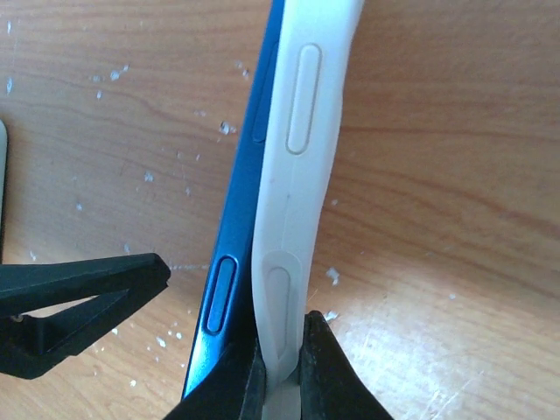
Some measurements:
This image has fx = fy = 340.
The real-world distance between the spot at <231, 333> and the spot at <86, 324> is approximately 8.5 cm.
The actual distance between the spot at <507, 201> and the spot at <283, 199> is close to 8.1 cm.
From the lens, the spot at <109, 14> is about 18.2 cm away.
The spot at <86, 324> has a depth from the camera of 13.0 cm.
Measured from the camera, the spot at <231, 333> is 7.6 cm away.
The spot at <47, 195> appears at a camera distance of 23.0 cm.
